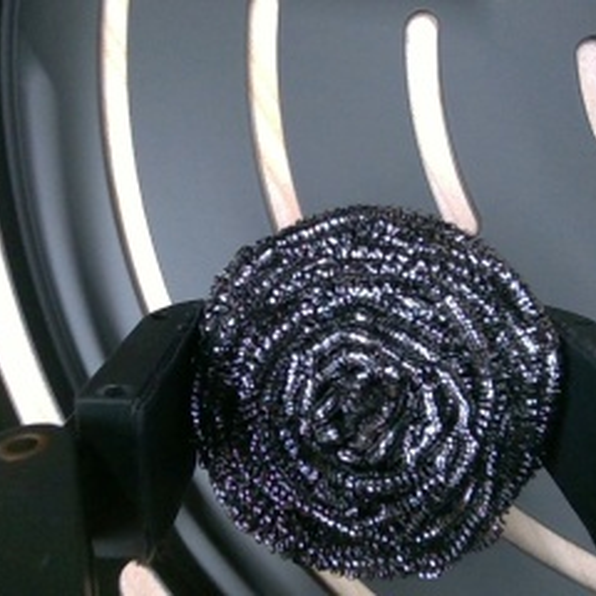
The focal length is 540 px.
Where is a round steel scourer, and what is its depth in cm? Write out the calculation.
Pixel: (378, 391)
Opposite edges: (202, 350), (545, 435)
Apparent size = √((545 − 202)² + (435 − 350)²) = 353 px
Physical size ≈ 5.0 cm
Distance = focal length × physical size / apparent size = 540 × 5.0 / 353 = 7.6 cm
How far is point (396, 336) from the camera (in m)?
0.070
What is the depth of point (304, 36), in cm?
13.7
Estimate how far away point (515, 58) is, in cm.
13.1
